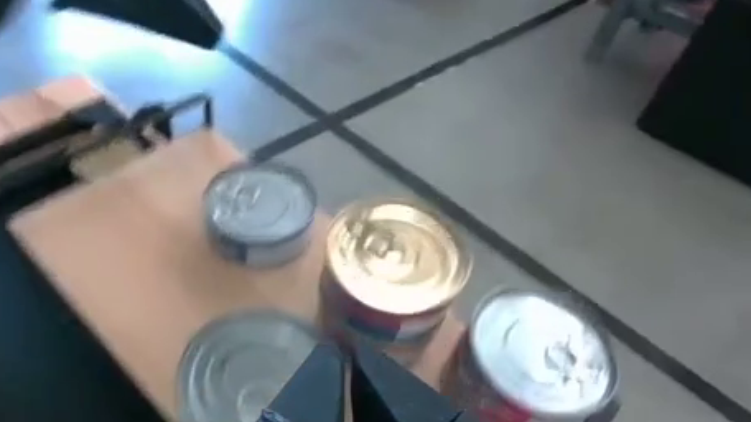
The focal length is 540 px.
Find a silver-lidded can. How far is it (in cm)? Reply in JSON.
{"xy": [259, 201], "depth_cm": 40.5}
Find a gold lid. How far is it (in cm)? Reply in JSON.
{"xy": [397, 257], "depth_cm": 31.2}
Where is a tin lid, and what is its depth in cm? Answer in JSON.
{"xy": [541, 350], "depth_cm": 30.4}
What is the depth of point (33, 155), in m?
0.66
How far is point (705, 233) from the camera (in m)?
1.88
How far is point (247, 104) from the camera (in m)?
2.18
